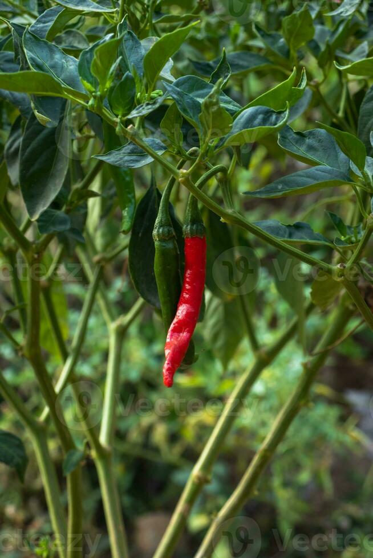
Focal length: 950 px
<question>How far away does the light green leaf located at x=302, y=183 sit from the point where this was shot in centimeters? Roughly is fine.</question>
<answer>48</answer>
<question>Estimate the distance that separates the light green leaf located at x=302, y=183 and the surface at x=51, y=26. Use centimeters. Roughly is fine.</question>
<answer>15</answer>
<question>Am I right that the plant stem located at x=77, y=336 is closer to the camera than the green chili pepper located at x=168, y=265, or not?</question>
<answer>no</answer>
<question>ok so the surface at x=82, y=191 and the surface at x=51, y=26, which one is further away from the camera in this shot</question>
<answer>surface at x=82, y=191</answer>
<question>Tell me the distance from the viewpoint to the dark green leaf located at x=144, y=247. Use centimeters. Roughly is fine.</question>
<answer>55</answer>
